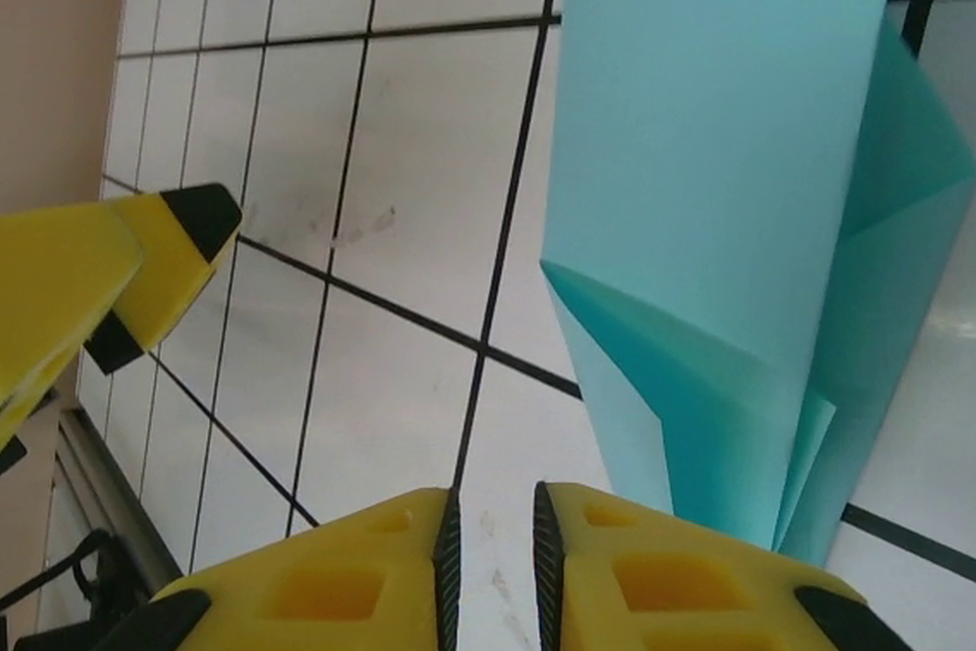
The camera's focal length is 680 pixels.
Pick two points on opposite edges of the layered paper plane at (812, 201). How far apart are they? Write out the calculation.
Physical size ~ 9.5 cm
Endpoints: (550, 182), (963, 213)
Size in the image = sqrt((963 - 550)**2 + (213 - 182)**2) = 414 px
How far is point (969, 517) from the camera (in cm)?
11.6
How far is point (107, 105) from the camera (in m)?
0.600
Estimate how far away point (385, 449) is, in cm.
24.7
